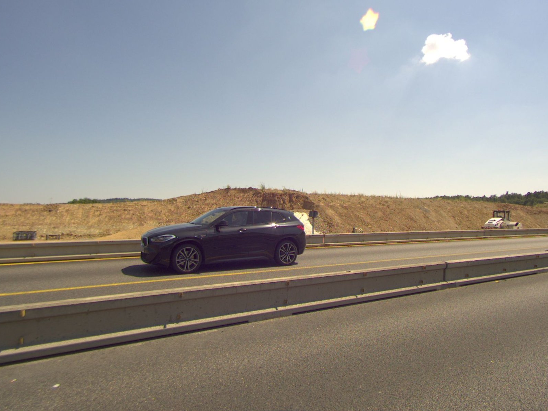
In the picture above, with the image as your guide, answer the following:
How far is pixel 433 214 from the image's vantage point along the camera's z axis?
58.7 meters

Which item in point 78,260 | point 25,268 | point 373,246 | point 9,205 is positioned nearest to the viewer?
point 25,268

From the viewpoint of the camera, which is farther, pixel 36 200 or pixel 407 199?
pixel 407 199

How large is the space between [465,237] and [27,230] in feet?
146

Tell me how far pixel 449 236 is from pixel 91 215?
4514 cm

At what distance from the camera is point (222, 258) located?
8.30 meters

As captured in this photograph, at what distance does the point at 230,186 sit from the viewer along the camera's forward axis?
5368cm

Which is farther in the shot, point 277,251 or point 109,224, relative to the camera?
point 109,224

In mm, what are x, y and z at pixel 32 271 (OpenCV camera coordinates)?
(-5186, 1357, 7372)

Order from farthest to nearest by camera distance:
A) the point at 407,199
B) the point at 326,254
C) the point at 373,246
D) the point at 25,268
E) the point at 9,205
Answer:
the point at 407,199, the point at 9,205, the point at 373,246, the point at 326,254, the point at 25,268

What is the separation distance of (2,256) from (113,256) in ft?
8.35

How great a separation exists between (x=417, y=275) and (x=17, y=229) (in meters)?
46.1

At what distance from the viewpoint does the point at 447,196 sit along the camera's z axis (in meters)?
69.5

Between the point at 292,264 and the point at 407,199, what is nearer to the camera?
the point at 292,264

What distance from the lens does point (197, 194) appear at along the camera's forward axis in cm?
5280

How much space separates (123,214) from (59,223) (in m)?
7.58

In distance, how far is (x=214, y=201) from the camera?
51099 mm

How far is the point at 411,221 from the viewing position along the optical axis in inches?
2086

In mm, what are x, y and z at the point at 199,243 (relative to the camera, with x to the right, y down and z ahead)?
(-1739, 860, 7907)

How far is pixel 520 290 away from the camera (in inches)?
246

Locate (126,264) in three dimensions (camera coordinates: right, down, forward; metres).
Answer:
(-3.65, 1.42, 8.47)

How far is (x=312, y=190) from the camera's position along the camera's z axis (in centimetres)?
5265

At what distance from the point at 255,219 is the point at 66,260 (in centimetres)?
506
